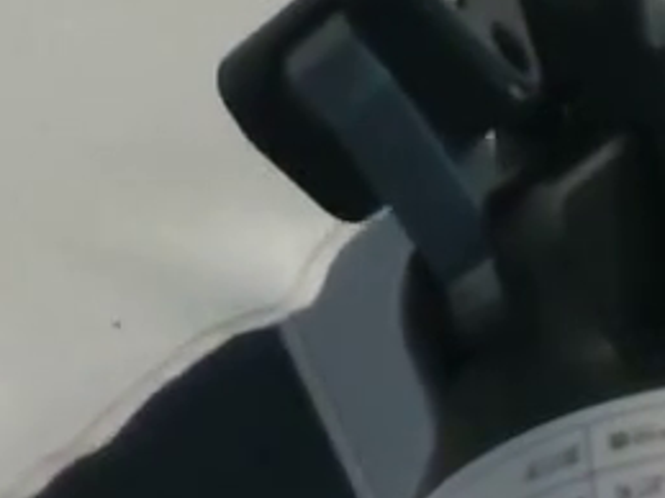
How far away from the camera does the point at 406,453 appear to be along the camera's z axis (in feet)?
4.850

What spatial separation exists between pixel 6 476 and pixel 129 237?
0.782 feet

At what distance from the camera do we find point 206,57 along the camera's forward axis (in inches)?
18.04

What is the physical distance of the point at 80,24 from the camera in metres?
0.412

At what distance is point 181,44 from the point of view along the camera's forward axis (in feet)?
1.461

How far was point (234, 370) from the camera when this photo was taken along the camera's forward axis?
1.497 meters

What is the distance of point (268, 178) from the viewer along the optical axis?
0.563 metres

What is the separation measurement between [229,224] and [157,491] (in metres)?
0.811

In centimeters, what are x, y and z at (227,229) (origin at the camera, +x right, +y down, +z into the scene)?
(-4.0, -0.7, 59.1)

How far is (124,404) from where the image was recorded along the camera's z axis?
2.418 feet

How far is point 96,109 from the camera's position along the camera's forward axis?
45.8 centimetres

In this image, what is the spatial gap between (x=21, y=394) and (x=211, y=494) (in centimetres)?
76.0

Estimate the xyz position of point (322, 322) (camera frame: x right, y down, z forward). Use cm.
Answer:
(-1.0, 7.1, 153.1)

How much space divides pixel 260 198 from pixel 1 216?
11.3 cm

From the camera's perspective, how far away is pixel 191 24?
1.432 ft

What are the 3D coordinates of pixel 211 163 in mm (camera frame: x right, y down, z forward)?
(-41, -29, 528)
